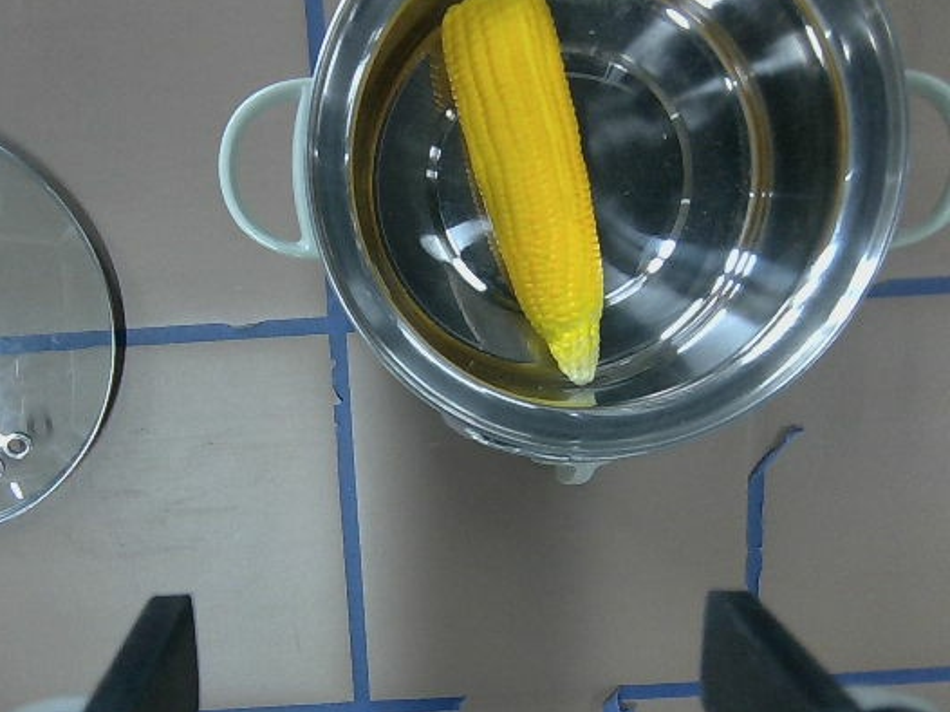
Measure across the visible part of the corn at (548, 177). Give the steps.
Physical size ≈ 4.6 cm
Opposite edges: (481, 193), (585, 169)
Size in the image = sqrt((585 - 481)^2 + (193 - 169)^2) = 107 px
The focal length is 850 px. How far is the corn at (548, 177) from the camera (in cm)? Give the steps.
Distance from the camera = focal length * physical size / size in the image = 850 * 4.6 / 107 = 36.5 cm
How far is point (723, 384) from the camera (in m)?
0.35
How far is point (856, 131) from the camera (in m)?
0.34
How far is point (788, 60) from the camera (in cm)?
35.6
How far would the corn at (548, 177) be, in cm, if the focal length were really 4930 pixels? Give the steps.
Distance from the camera = focal length * physical size / size in the image = 4930 * 4.6 / 107 = 211.9 cm
